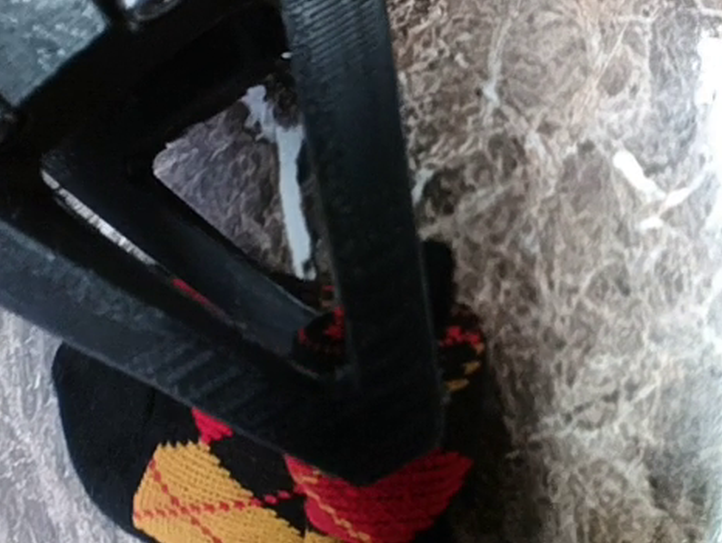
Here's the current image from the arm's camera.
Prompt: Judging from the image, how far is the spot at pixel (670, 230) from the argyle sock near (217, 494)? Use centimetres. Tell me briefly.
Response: Around 10.8 centimeters.

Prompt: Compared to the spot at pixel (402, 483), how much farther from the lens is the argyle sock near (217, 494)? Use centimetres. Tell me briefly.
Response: 3.1 centimeters, approximately.

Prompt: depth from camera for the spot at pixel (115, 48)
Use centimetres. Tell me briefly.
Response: 4.7 centimeters or so.

